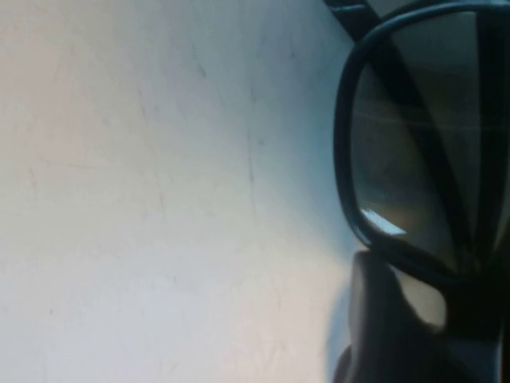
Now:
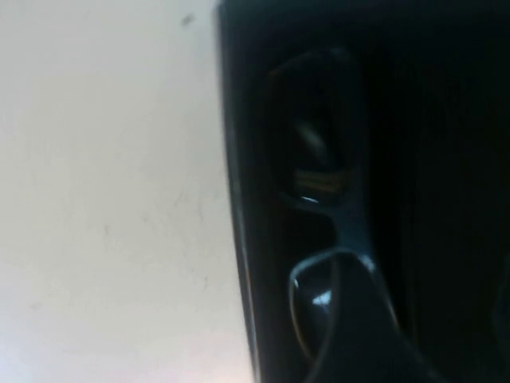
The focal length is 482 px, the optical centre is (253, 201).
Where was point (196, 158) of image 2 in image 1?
out of view
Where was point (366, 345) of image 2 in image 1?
on the gripper
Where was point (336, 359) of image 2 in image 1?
on the gripper
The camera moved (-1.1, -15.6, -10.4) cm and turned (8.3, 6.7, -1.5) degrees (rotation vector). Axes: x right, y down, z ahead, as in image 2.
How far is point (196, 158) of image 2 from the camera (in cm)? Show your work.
Same point in image 1: out of view, so can't triangulate
Depth ≈ 20.4 cm
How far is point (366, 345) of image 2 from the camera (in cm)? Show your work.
Same point in image 1: it moves with the camera, so can't triangulate
Depth ≈ 7.2 cm
